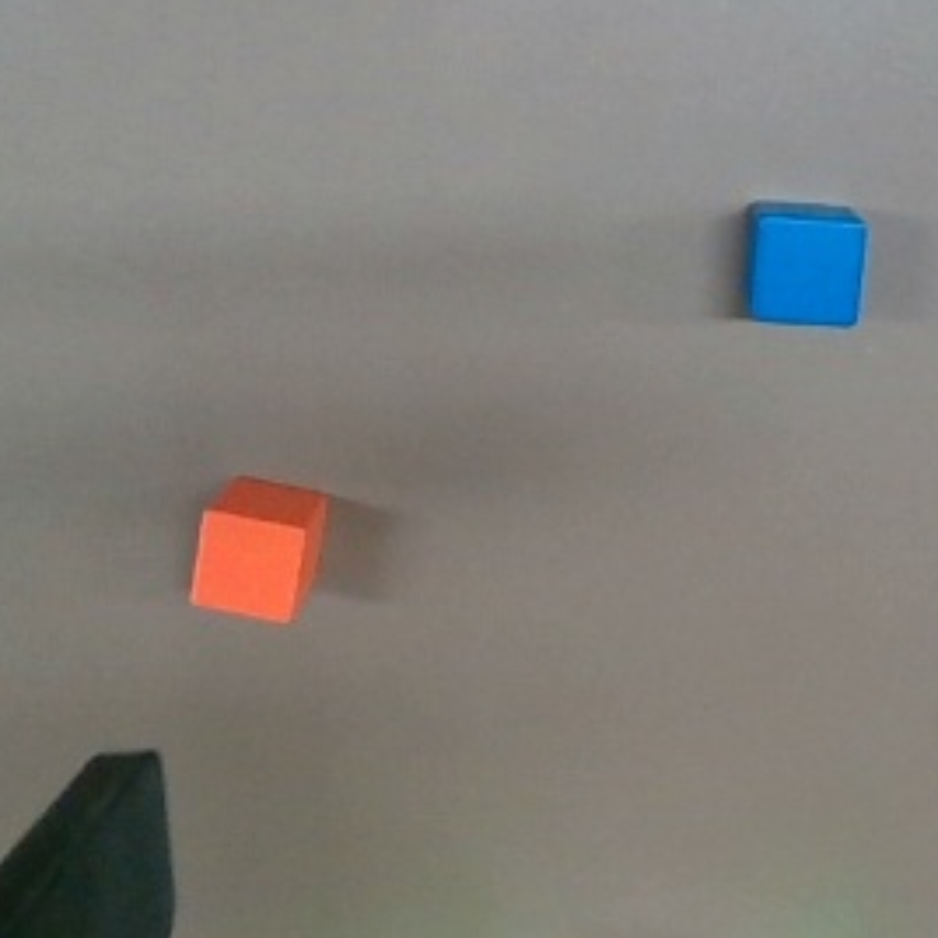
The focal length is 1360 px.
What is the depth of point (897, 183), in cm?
65.4
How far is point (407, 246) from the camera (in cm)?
66.3
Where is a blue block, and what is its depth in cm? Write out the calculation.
Location: (806, 250)
Edges: (808, 204), (808, 323)
Span in the image = 323 − 204 = 119 px
Real span ≈ 5.4 cm
Depth = focal length × real span ÷ span in the image = 1360 × 5.4 ÷ 119 = 61.7 cm
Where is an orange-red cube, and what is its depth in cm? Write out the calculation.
Location: (264, 530)
Edges: (246, 612), (271, 485)
Span in the image = √((271 − 246)² + (612 − 485)²) = 129 px
Real span ≈ 6.1 cm
Depth = focal length × real span ÷ span in the image = 1360 × 6.1 ÷ 129 = 64.3 cm
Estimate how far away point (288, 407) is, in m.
0.678
